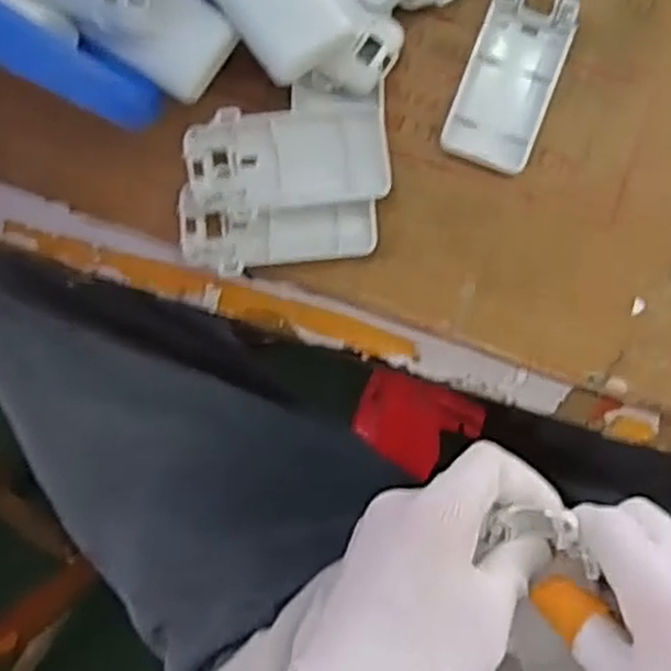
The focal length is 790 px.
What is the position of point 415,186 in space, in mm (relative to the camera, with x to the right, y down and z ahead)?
(43, -78, 407)

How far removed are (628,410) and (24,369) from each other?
1.358 ft

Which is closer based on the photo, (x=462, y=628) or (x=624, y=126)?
(x=462, y=628)

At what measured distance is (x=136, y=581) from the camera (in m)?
0.570

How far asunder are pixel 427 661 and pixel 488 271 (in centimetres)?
18.1

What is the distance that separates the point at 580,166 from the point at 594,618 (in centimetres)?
21.1

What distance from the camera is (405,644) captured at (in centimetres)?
31.7

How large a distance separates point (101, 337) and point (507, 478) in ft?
1.063

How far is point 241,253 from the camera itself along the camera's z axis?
16.18 inches

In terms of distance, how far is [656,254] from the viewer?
385mm

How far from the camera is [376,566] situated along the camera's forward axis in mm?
322

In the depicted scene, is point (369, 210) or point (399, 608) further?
point (369, 210)

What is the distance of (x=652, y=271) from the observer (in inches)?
15.22

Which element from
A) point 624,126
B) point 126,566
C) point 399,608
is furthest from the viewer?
point 126,566

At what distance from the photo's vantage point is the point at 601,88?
1.248 feet

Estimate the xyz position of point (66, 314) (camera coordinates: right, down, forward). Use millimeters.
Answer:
(-173, -19, 577)

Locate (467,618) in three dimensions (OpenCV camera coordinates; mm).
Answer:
(54, 109, 325)

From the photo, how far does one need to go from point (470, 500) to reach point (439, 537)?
0.020 meters

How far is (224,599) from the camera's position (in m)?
0.551

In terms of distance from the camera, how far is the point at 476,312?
0.404 m

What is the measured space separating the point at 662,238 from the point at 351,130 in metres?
0.168

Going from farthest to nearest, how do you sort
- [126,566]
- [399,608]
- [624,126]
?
[126,566] → [624,126] → [399,608]
